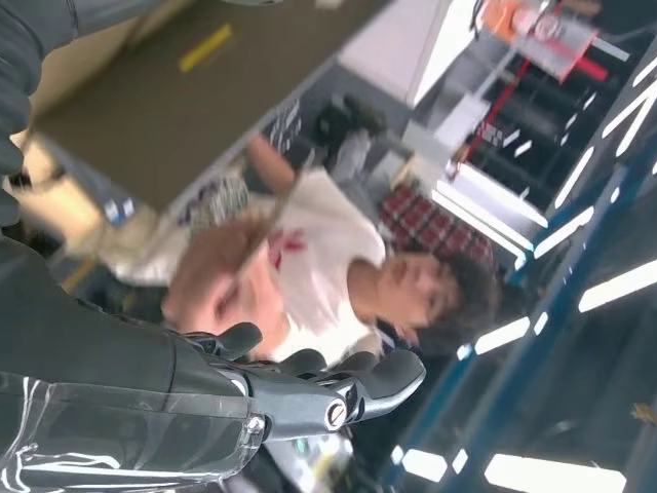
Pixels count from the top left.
I'm wondering how far the spot at (106, 202) is from the spot at (192, 61). I need it in cm. Just the number. Answer: 29.3
Find the distance between the spot at (82, 147) and the spot at (211, 74). I need it in cm. Just the number. Answer: 13.6
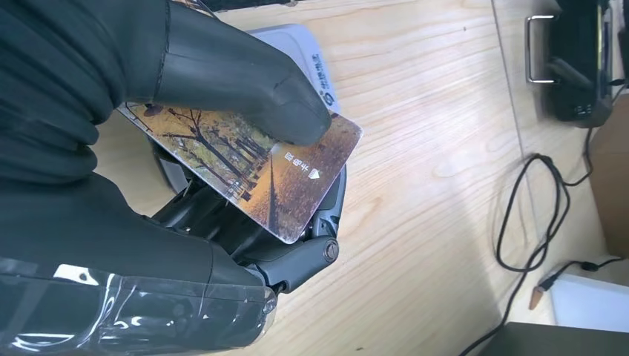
I'm wondering how far the spot at (611, 320) is from the spot at (614, 161). I need it in cm. Just the number. Answer: 23.1
Find the distance between the spot at (103, 144) and the spot at (250, 233). I need it in cm. Just the number. Answer: 12.9
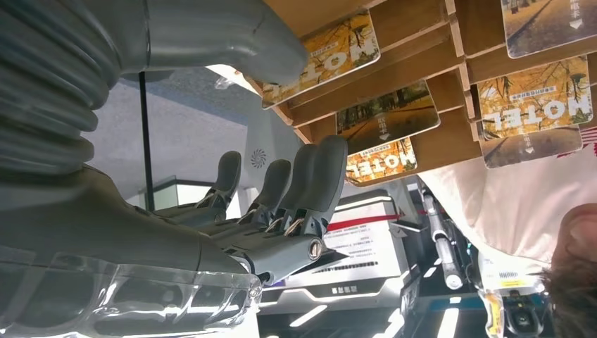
I'm wondering how far the spot at (580, 108) is from the spot at (367, 109). I need it in cm. Just the number. Answer: 11.5
Find the distance between the spot at (256, 138) and the spot at (448, 138). I need it in cm. Just the number. Answer: 122.8
